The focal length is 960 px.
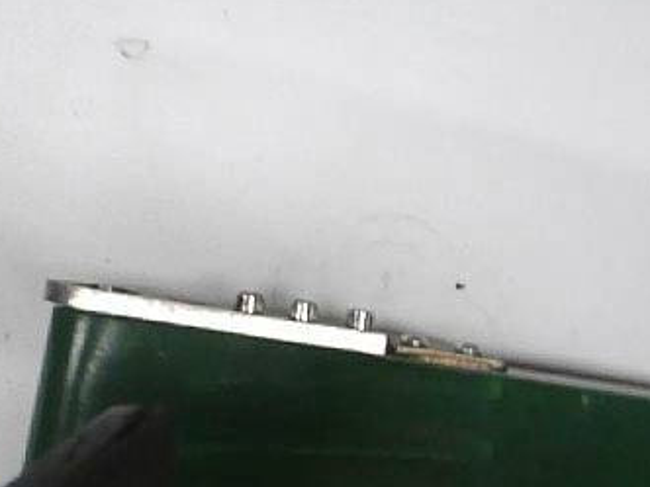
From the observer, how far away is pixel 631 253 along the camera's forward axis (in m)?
0.325

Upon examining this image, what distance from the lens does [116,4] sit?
0.299m

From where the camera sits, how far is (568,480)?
9.81 inches

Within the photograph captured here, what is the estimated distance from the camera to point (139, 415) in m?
0.113

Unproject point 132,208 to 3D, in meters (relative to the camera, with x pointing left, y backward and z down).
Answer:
(0.057, -0.297, -0.011)

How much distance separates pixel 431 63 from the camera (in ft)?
1.034

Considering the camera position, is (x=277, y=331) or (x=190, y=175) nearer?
(x=277, y=331)

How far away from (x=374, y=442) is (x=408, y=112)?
119 mm

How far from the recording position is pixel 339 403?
239mm

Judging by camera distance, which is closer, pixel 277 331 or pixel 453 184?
pixel 277 331

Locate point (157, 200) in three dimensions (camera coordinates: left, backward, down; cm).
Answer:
(5.0, -29.8, -1.3)

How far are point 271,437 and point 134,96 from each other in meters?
0.119

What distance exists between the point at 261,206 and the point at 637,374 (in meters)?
0.141

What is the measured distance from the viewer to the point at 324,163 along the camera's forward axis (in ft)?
1.008

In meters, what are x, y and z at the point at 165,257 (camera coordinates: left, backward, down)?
(0.048, -0.298, 0.004)

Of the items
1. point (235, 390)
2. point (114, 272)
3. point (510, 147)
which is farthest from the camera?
point (510, 147)

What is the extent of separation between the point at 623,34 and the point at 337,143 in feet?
0.362

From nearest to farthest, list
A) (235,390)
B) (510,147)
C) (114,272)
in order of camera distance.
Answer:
(235,390) < (114,272) < (510,147)

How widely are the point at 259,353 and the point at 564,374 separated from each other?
129 millimetres

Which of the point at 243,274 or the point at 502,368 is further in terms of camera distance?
the point at 243,274

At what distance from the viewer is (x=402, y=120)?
1.025 feet

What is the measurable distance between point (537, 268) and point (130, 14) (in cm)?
15.2

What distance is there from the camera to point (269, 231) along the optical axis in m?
0.303
